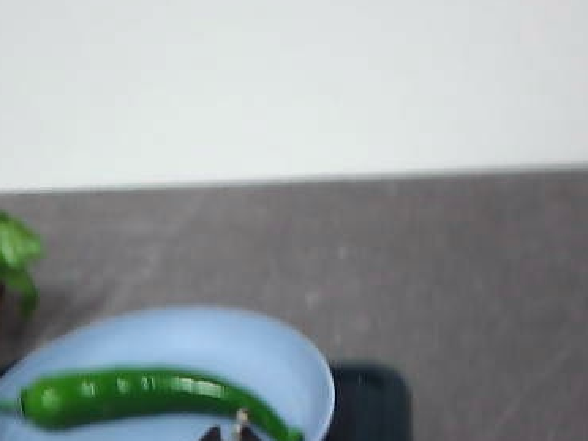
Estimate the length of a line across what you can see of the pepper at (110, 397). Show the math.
Actual span ≈ 14.4 cm
Edge pixels: (20, 391), (274, 410)
Apparent span = √((274 - 20)² + (410 - 391)²) = 255 px
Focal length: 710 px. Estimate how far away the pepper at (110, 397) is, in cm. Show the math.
Distance from the camera = focal length × actual span / apparent span = 710 × 14.4 / 255 = 40.1 cm
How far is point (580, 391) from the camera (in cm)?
39.5
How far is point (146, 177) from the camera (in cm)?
79.1
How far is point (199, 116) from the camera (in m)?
0.743
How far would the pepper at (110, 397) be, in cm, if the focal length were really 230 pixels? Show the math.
Distance from the camera = focal length × actual span / apparent span = 230 × 14.4 / 255 = 13.0 cm
